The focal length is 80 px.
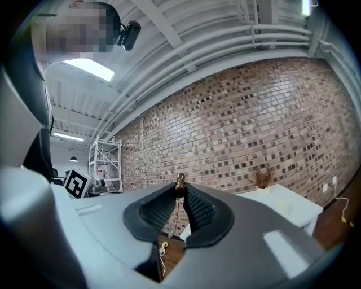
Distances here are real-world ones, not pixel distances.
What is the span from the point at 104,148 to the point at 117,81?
1.777m

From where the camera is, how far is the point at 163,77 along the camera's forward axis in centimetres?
122.5

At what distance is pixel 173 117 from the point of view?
1.255 m

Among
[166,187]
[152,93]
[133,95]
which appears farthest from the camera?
[152,93]

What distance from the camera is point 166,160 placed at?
117.8 cm

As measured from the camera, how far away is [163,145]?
1250 mm

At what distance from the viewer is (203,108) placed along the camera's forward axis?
41.13 inches

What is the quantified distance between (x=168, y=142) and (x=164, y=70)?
1.083 m

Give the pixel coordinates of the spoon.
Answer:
(179, 185)

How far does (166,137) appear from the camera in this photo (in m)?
1.247

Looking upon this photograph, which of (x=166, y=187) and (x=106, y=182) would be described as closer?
(x=166, y=187)

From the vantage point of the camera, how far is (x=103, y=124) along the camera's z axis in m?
2.353

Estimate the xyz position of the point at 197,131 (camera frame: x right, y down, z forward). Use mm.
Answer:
(193, -131, 1036)

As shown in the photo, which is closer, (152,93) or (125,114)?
(152,93)

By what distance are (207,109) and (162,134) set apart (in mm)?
753

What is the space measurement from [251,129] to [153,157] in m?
1.372

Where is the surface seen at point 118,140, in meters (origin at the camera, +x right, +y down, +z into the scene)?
(-1.781, -0.059, 2.084)

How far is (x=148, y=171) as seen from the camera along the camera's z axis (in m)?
1.314
